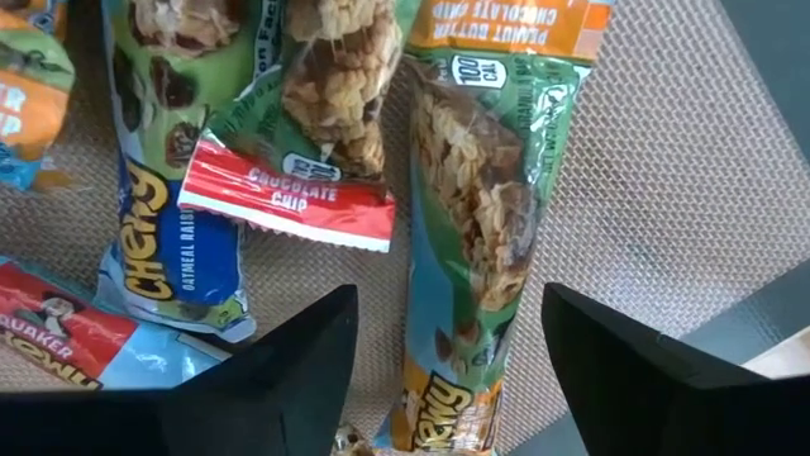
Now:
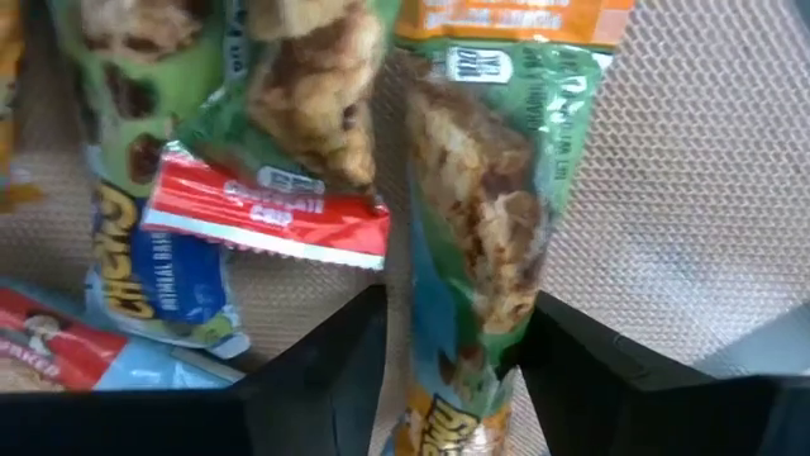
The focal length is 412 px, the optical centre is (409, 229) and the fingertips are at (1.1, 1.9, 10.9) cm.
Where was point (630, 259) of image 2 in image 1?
[605, 251]
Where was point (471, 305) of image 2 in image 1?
[467, 284]
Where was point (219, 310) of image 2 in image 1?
[232, 294]
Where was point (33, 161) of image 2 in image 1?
[67, 151]
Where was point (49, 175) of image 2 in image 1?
[77, 165]
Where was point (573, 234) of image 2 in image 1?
[556, 228]
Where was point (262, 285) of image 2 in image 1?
[269, 274]
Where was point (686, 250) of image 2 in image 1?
[653, 243]
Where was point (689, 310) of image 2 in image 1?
[656, 299]
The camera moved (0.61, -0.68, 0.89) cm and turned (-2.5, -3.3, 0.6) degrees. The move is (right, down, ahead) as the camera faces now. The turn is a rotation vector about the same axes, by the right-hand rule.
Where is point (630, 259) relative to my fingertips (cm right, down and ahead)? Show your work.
Same point in image 1: (605, 251)
Lens distortion: small
Without the rotation = (605, 251) rotated by (2.5, 3.3, -0.6) degrees = (635, 231)
Shift in y = 231 - 259 = -28 px
Pixels from centre = 231 - 229 = 2 px
Depth = (focal length × move down - pixels from centre × move ahead) / shift = (412 × (-0.68) - 2 × 0.89) / (-28) = (-280.16 - 1.78) / (-28) = -281.94 / (-28) = 10.1 cm
Right of the camera = (x - centre x) × depth / focal length = (630 - 409) × 10.1 / 412 = 5.4 cm
Down from the camera = (y - centre y) × depth / focal length = (259 - 229) × 10.1 / 412 = 0.7 cm
Offset = (right, down, depth) - fingertips = (5.4, 0.7, 10.1) - (1.1, 1.9, 10.9) = (4.3, -1.2, -0.8) cm
Would the fingertips close on that exact spot? maybe
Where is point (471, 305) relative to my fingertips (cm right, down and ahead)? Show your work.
Same point in image 1: (467, 284)
Lens distortion: small
Without the rotation = (467, 284) rotated by (2.5, 3.3, -0.6) degrees = (492, 266)
Shift in y = 266 - 305 = -39 px
Pixels from centre = 266 - 229 = 37 px
Depth = (focal length × move down - pixels from centre × move ahead) / shift = (412 × (-0.68) - 37 × 0.89) / (-39) = (-280.16 - 32.93) / (-39) = -313.09 / (-39) = 8.0 cm
Right of the camera = (x - centre x) × depth / focal length = (471 - 409) × 8.0 / 412 = 1.2 cm
Down from the camera = (y - centre y) × depth / focal length = (305 - 229) × 8.0 / 412 = 1.5 cm
Offset = (right, down, depth) - fingertips = (1.2, 1.5, 8.0) - (1.1, 1.9, 10.9) = (0.1, -0.4, -2.9) cm
Would the fingertips close on that exact spot? maybe
